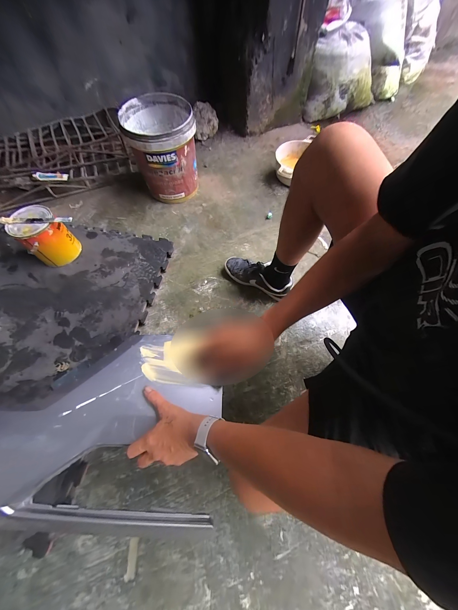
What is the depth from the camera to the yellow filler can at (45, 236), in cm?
82.9
